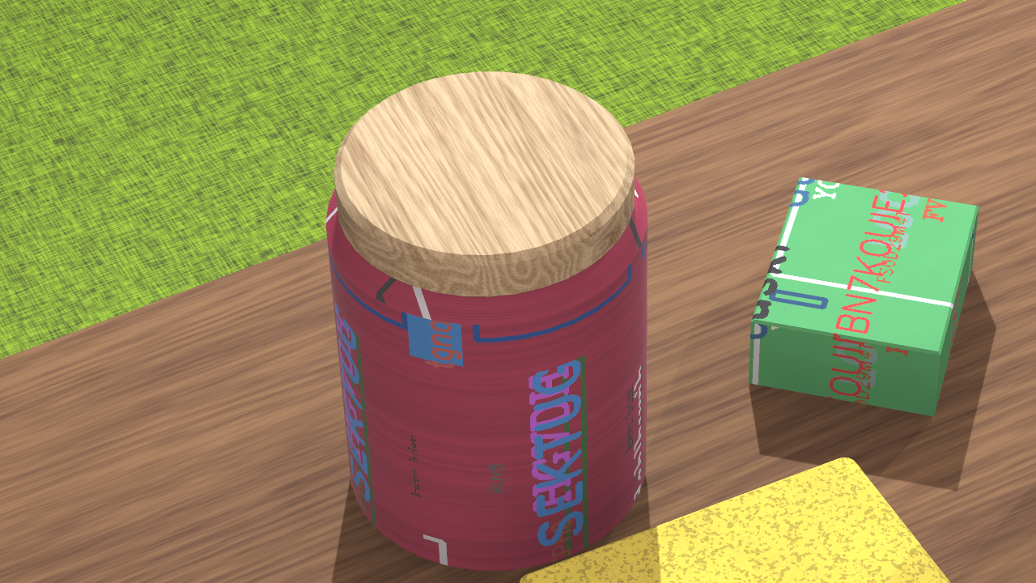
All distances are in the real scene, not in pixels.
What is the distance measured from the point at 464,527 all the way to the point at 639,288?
87 mm

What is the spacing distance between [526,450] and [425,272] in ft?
0.221

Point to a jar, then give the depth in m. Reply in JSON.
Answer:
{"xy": [491, 318], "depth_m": 0.749}

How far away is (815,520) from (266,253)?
1.518 metres

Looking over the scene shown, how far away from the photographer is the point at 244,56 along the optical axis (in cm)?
246.3

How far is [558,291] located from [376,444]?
0.269ft

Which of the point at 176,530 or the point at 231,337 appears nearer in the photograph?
the point at 176,530

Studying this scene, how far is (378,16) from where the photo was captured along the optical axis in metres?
2.501

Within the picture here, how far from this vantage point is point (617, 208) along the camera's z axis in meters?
0.755

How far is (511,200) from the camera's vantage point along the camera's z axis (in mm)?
756

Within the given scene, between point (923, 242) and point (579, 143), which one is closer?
point (579, 143)

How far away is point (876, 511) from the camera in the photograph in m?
0.784

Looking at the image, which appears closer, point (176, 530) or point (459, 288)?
point (459, 288)

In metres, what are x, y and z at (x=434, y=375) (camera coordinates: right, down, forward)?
(-0.023, 0.023, 0.765)

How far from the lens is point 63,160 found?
2364 mm

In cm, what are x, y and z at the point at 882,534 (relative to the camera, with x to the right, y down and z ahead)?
(10.1, 6.7, 77.8)

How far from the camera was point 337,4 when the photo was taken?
2516 mm

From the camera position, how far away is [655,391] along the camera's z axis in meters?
0.876
